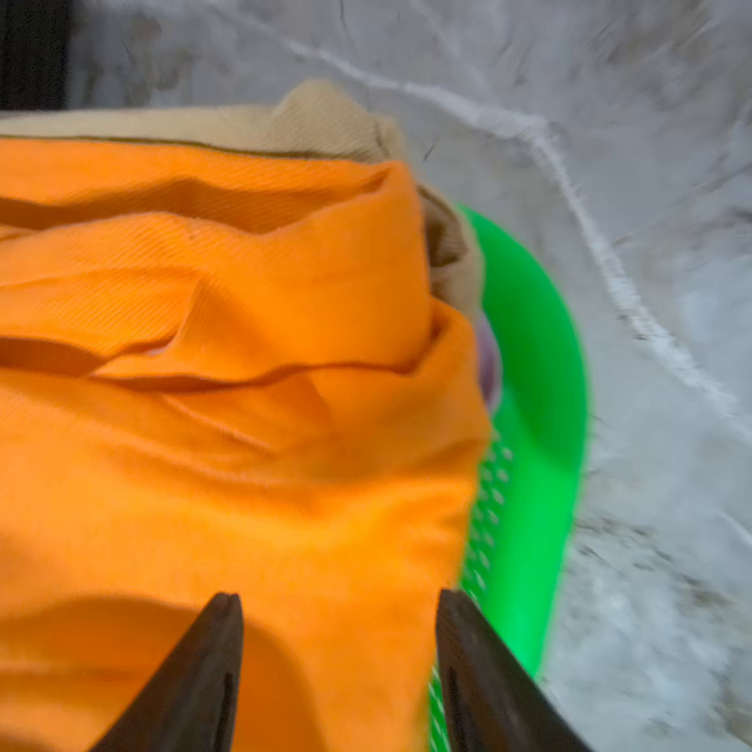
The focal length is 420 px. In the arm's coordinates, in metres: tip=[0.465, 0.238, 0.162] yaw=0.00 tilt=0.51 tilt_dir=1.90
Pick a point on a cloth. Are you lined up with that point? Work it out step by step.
Cloth: pixel (114, 369)
Going straight down, the gripper lands at: (363, 559)
Error right in the image ≈ -0.075 m
Error up in the image ≈ 0.052 m
Image right, in the arm's axes = (cos(yaw), sin(yaw)) = (cos(0.00), sin(0.00)) = (1.000, 0.000)
Image up, in the arm's axes = (-sin(yaw), cos(yaw)) = (0.000, 1.000)
Move = error right × image right + error up × image up = -0.075 × (1.000, 0.000) + 0.052 × (0.000, 1.000) = (-0.075, 0.052) m
New position = tip + move = (0.465, 0.238) + (-0.075, 0.052) = (0.390, 0.290) m
Length of the move = √((-0.075)² + 0.052²) = 0.091 m
Lined up (within 0.02 m)? 0.091 ≥ 0.02, so no
